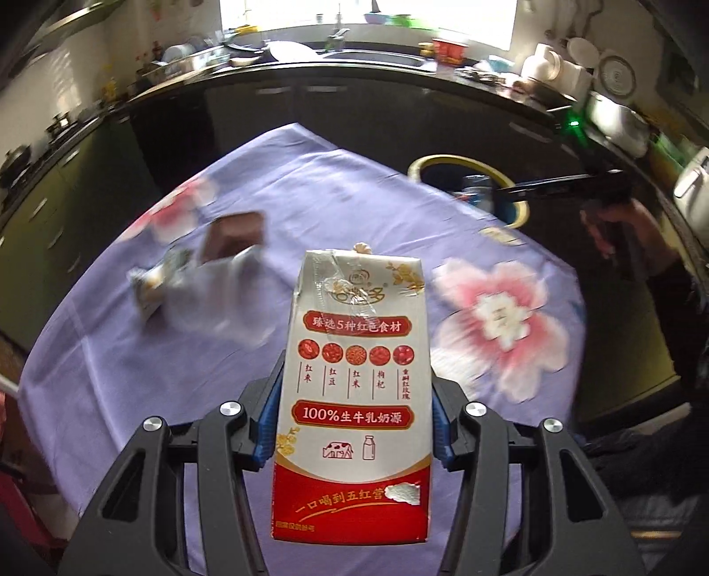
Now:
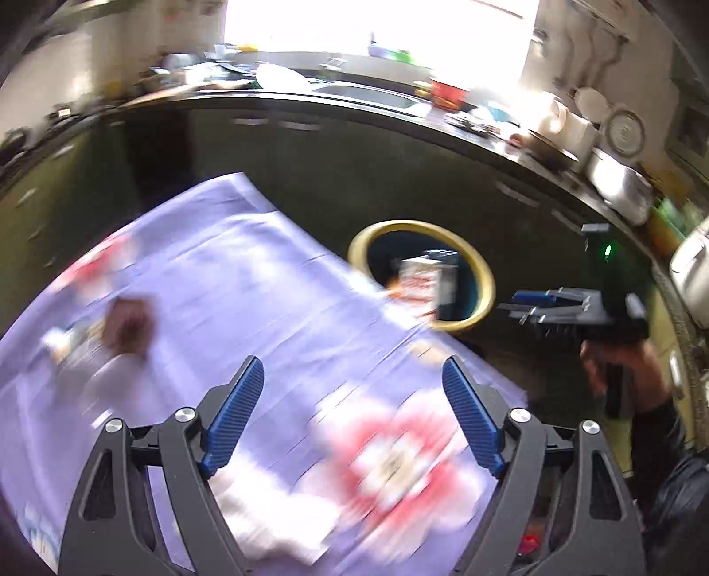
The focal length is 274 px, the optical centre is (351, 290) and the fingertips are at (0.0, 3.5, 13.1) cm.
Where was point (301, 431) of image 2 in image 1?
[428, 290]
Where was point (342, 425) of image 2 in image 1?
[457, 286]
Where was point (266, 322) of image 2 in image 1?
[370, 220]
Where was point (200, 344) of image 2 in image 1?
[314, 245]
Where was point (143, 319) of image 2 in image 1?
[253, 229]
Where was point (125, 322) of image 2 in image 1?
[229, 239]
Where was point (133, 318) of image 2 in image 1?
[240, 232]
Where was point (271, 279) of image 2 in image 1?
[361, 192]
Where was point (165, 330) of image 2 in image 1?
[272, 241]
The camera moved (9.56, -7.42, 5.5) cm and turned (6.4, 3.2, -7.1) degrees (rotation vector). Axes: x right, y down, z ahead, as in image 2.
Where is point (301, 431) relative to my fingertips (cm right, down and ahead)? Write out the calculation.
Match in image 1: (428, 290)
Lens distortion: too large to triangulate
Depth ≈ 19.9 cm
Right of the camera ≈ -4.1 cm
Down from the camera ≈ 11.5 cm
From the fingertips = (right, down, depth) - fingertips = (-4.1, 11.5, 19.9) - (0.0, 3.5, 13.1) = (-4.1, 8.0, 6.8) cm
Would the fingertips close on that exact spot? no
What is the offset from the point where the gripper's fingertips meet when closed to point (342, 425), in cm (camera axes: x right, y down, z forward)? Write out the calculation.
Match in image 1: (457, 286)
Lens distortion: too large to triangulate
Depth ≈ 20.7 cm
Right of the camera ≈ -0.8 cm
Down from the camera ≈ 11.2 cm
From the fingertips = (right, down, depth) - fingertips = (-0.8, 11.2, 20.7) - (0.0, 3.5, 13.1) = (-0.8, 7.7, 7.6) cm
Would the fingertips close on that exact spot? no
